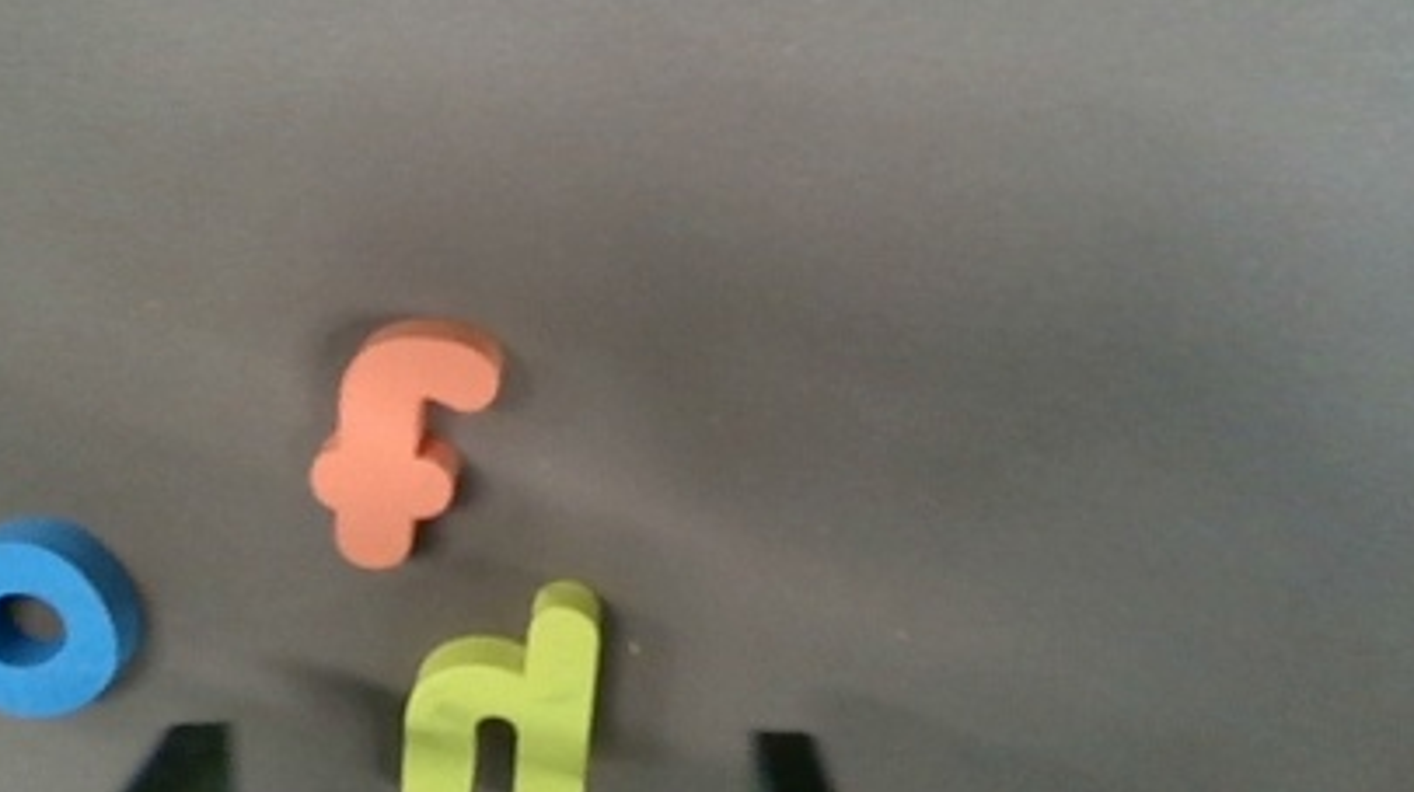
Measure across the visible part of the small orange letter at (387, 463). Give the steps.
Actual size ~ 3.1 cm
Opposite edges: (349, 557), (445, 321)
Size in pixels = sqrt((445 - 349)**2 + (557 - 321)**2) = 255 px
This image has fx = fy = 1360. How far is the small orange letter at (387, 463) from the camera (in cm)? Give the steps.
Depth = focal length * actual size / size in pixels = 1360 * 3.1 / 255 = 16.5 cm
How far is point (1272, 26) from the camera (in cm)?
14.8
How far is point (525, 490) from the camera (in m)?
0.168
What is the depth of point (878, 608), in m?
0.170
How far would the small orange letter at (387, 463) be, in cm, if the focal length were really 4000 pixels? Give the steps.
Depth = focal length * actual size / size in pixels = 4000 * 3.1 / 255 = 48.6 cm
